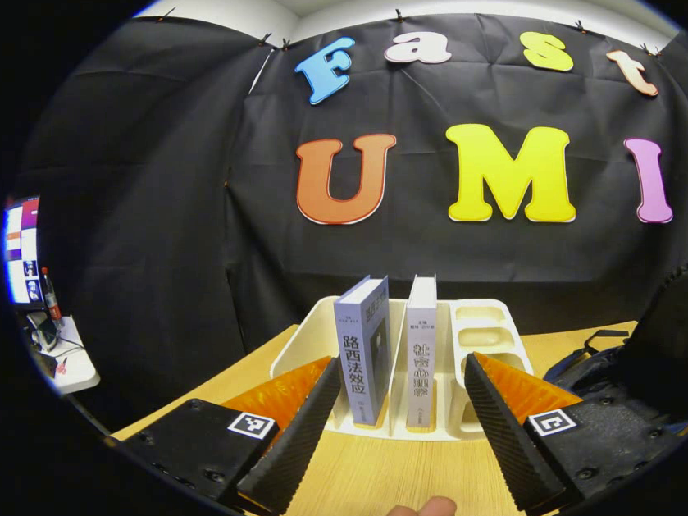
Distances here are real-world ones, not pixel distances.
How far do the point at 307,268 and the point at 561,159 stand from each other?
0.828m

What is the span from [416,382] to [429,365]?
3.8cm

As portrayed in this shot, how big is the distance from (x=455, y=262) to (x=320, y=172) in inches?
19.39

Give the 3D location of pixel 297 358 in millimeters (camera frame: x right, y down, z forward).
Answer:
(-86, 187, 400)

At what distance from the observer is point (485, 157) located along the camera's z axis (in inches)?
22.52

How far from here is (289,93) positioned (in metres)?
0.781

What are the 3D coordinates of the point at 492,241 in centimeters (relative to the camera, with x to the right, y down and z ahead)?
(37.9, -4.7, 58.9)

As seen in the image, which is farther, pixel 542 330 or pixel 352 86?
pixel 352 86

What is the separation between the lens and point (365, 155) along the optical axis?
70.2 cm

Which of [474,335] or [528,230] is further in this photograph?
[528,230]

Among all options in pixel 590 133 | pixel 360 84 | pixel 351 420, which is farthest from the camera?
pixel 360 84

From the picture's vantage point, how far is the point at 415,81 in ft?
2.035

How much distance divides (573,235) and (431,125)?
53.8 centimetres

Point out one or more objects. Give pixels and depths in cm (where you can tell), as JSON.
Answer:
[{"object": "dark schoolbag", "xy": [671, 344]}, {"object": "white book", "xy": [421, 349], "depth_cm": 29.3}, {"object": "white rack", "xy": [486, 336], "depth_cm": 36.1}, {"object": "small white side table", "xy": [68, 357]}, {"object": "wooden table", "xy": [384, 476]}, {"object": "grey-blue book", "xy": [363, 349], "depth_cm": 31.9}]

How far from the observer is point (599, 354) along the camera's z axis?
0.888 feet

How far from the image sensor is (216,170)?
2.640ft

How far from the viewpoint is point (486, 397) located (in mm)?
93

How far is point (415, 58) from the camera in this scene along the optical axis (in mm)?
607
